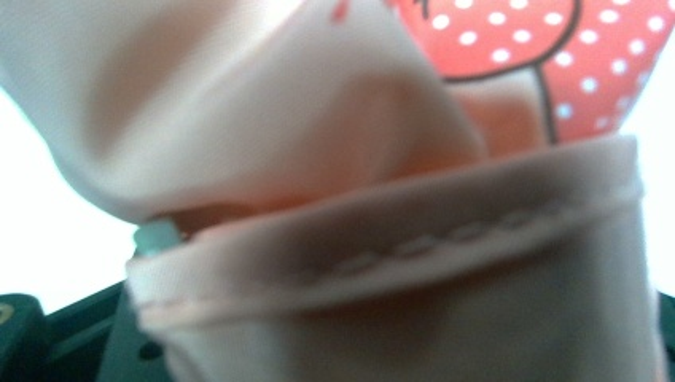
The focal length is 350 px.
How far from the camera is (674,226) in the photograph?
0.253 m
